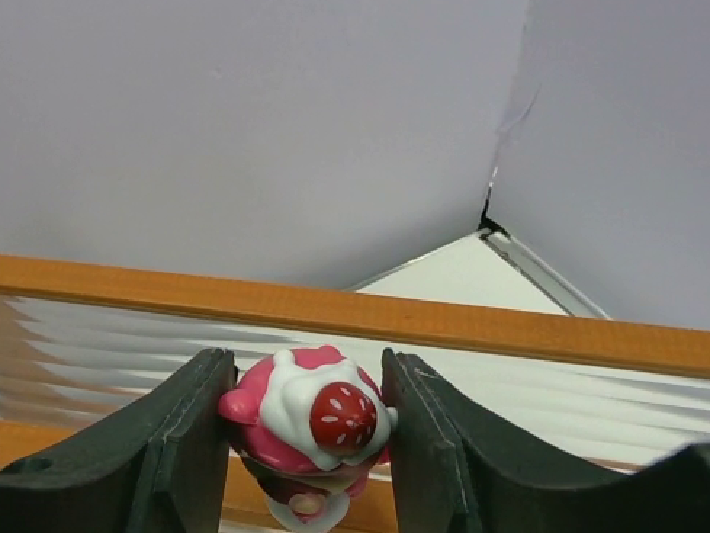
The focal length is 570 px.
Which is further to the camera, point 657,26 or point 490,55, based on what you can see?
point 490,55

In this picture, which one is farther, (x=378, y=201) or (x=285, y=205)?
(x=378, y=201)

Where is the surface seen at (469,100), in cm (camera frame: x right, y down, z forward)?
(11.8, -17.2, 60.5)

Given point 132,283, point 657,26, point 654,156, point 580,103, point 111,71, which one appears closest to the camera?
point 132,283

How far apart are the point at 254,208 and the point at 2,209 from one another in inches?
8.39

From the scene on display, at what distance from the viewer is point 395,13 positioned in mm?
484

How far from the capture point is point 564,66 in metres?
0.56

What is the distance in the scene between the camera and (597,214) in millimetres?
604

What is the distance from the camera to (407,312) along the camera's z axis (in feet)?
0.82

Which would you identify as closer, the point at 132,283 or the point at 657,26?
the point at 132,283

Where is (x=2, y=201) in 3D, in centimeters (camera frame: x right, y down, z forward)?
(-25.6, -4.8, 39.5)

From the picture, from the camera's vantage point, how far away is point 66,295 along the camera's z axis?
0.840 feet

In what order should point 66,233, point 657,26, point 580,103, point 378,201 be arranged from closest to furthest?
point 66,233
point 657,26
point 580,103
point 378,201

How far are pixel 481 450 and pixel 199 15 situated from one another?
39.2 cm

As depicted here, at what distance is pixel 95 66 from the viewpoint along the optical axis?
0.37 metres

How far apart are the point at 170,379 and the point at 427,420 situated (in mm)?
53

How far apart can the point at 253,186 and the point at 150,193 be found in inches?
3.74

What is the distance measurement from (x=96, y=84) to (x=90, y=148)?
0.163 feet

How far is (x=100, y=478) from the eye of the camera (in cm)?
6.1

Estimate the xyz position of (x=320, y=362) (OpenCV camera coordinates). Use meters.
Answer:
(-0.008, 0.021, 0.124)

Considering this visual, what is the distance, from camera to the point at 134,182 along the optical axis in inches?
17.54

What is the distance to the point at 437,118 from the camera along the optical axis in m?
0.59

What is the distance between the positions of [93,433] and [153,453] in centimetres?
1.3
